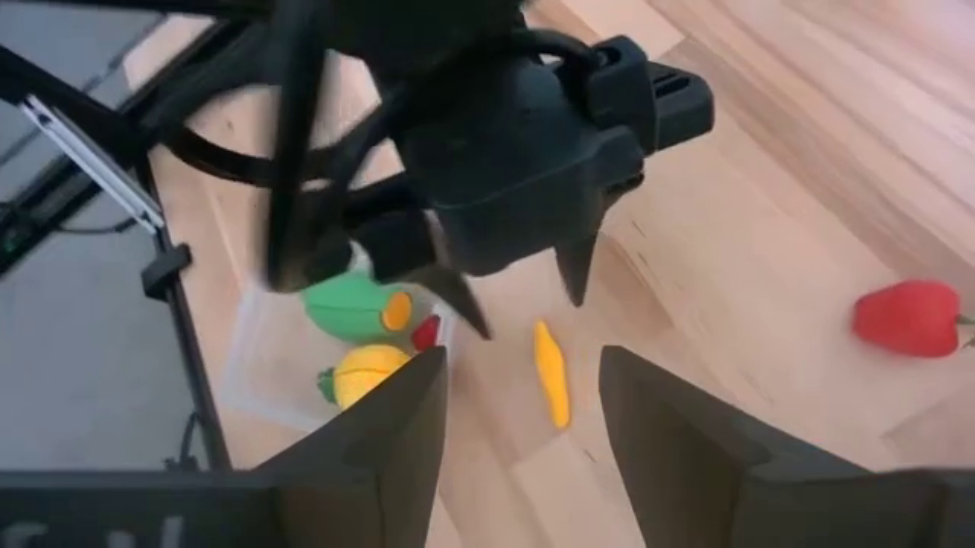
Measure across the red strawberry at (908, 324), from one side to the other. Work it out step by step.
True span: about 3.7 cm
Edges: (905, 353), (915, 281)
Apparent span = sqrt((915 - 905)^2 + (353 - 281)^2) = 73 px
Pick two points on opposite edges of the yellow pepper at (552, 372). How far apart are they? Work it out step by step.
True span: about 6.7 cm
Edges: (540, 321), (566, 427)
Apparent span = sqrt((566 - 540)^2 + (427 - 321)^2) = 109 px
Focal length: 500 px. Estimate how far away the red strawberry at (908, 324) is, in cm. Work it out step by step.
Depth = focal length * true span / apparent span = 500 * 3.7 / 73 = 25.3 cm
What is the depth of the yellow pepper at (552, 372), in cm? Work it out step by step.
Depth = focal length * true span / apparent span = 500 * 6.7 / 109 = 30.7 cm
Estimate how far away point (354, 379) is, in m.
0.31
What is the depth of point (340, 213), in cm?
17.9
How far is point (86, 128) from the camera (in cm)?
50.3
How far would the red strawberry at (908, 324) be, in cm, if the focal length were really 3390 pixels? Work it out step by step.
Depth = focal length * true span / apparent span = 3390 * 3.7 / 73 = 171.8 cm
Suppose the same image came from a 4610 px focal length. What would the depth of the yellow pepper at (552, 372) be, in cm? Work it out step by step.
Depth = focal length * true span / apparent span = 4610 * 6.7 / 109 = 283.4 cm
